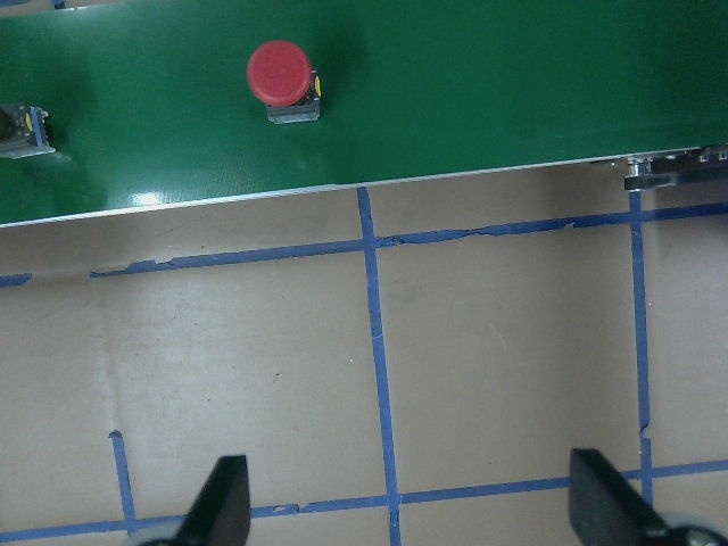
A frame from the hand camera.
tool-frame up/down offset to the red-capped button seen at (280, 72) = up 6.3 inches
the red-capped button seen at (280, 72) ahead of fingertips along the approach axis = 7.1 inches
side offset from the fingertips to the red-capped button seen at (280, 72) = left 2.5 inches
